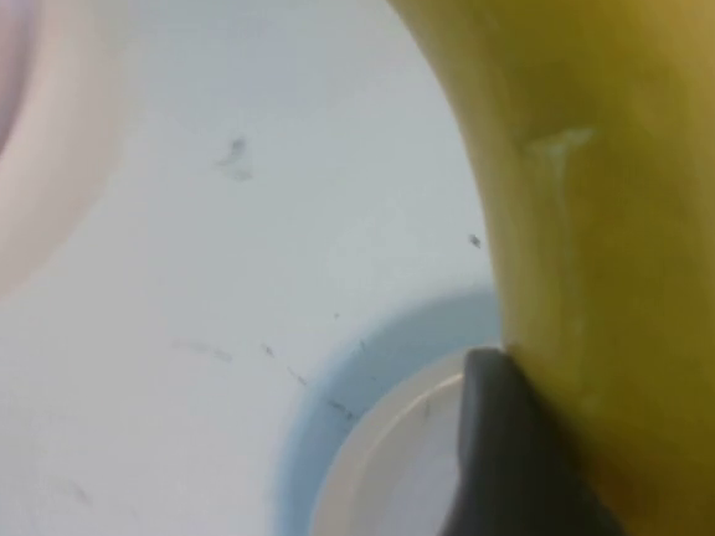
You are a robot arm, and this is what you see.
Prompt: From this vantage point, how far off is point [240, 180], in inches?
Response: 13 in.

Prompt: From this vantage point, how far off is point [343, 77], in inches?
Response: 13 in.

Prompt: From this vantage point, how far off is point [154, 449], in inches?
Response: 12 in.

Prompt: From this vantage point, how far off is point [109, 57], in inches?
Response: 13 in.

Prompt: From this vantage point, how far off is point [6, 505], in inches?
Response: 12 in.

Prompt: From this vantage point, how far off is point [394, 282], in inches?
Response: 13 in.

